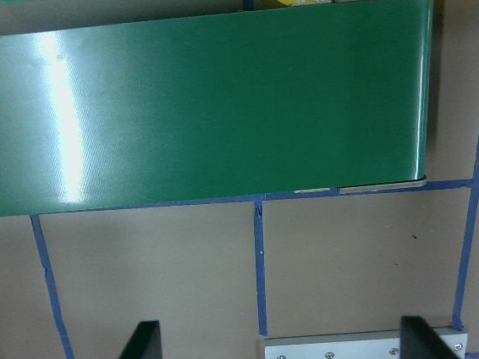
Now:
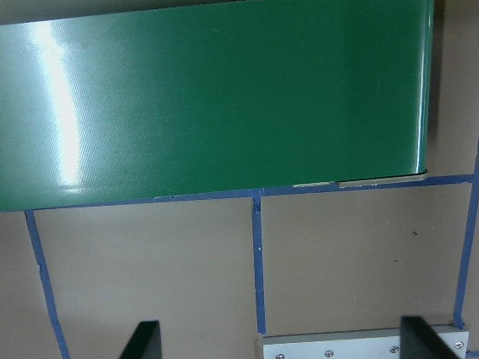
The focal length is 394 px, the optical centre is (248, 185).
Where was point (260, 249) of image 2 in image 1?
[262, 252]
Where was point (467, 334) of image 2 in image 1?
[466, 336]
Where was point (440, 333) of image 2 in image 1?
[440, 334]
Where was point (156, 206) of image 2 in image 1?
[159, 210]
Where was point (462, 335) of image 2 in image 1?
[461, 337]
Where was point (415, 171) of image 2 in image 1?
[414, 177]
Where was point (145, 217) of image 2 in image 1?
[148, 221]
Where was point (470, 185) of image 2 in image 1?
[469, 189]
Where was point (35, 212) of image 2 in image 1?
[41, 217]
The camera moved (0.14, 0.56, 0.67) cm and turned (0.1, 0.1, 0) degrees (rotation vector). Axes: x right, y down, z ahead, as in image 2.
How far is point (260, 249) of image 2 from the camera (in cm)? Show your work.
Same point in image 1: (262, 252)
Lens distortion: small
Corrected for the turn = (262, 252) rotated by (-0.1, -0.1, 0) degrees = (261, 253)
Shift in y = 253 - 249 = 4 px, too small to triangulate
Depth: about 44.5 cm
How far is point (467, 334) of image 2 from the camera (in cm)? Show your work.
Same point in image 1: (466, 336)
Lens distortion: small
Corrected for the turn = (466, 336) rotated by (-0.1, -0.1, 0) degrees = (465, 337)
Shift in y = 337 - 334 = 3 px, too small to triangulate
Depth: about 48.5 cm
